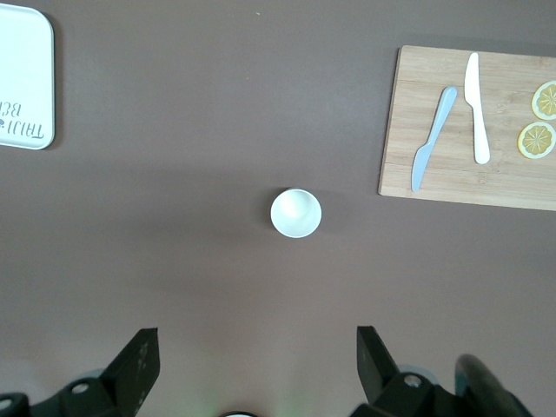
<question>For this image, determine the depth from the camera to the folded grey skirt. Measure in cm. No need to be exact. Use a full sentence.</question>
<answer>I can't find the folded grey skirt in this picture.</answer>
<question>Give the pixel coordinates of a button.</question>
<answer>This image doesn't seem to have a button in it.</answer>
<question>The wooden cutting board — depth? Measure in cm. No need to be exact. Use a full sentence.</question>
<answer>The wooden cutting board is at a depth of 54 centimeters.</answer>
